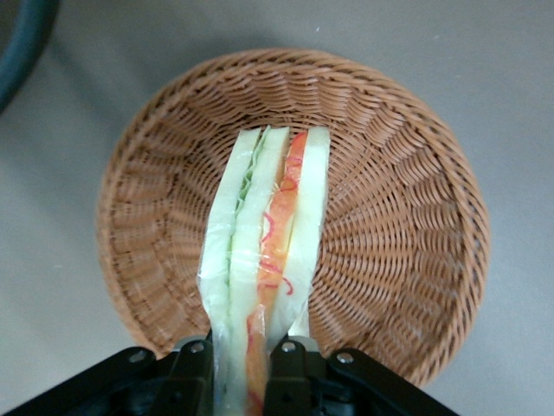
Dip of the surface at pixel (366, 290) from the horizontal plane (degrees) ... 3 deg
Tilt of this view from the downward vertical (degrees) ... 15 deg
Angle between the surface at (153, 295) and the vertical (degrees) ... 36 deg
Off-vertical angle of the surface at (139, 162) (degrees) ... 31 deg
